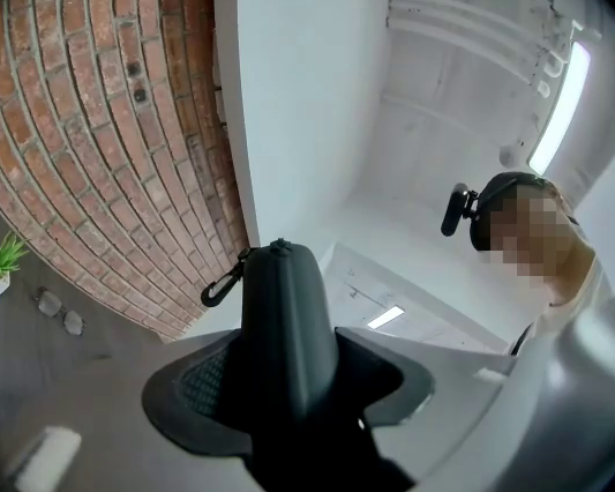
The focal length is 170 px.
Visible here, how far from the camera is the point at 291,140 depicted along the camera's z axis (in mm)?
642

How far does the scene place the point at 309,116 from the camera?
2.141 feet

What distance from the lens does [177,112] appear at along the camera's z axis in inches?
13.09

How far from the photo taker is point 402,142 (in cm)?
155.6

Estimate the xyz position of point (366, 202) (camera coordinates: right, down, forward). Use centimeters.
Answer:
(69.0, -50.2, 196.4)

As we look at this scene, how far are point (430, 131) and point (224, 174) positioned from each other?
6.120 ft

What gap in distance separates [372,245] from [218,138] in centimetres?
146.7

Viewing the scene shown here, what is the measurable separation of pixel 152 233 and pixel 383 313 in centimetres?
393.5

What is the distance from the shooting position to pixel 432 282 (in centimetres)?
140.5

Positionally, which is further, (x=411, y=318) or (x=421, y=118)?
(x=411, y=318)

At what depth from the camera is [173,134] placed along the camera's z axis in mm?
362

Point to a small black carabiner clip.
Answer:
(224, 281)

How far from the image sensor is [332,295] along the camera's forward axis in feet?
13.759

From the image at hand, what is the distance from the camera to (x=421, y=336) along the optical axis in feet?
11.019

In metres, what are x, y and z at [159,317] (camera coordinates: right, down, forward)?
(-0.681, 0.341, 0.617)

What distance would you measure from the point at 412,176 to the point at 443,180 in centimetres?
34.4

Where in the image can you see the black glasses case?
[285,311]

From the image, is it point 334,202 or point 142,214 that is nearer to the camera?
point 142,214

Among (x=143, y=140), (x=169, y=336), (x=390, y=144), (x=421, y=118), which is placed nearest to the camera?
(x=143, y=140)
